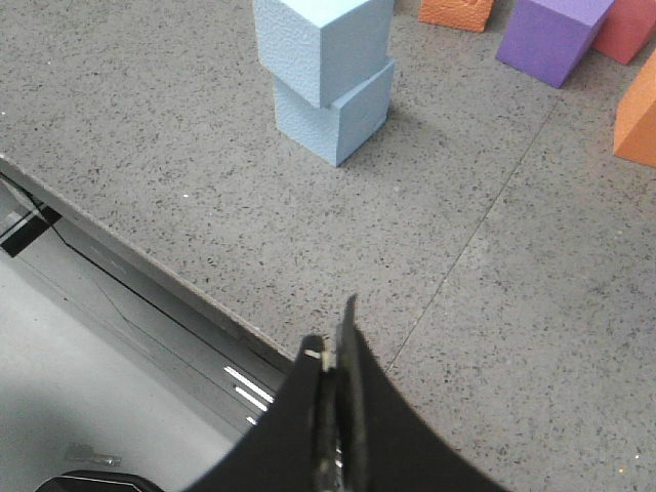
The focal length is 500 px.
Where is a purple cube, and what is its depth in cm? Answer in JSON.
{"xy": [549, 35], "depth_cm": 39.3}
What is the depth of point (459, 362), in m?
0.29
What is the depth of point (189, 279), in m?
0.32
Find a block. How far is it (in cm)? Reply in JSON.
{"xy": [322, 46], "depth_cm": 27.7}
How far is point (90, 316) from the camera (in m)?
1.21
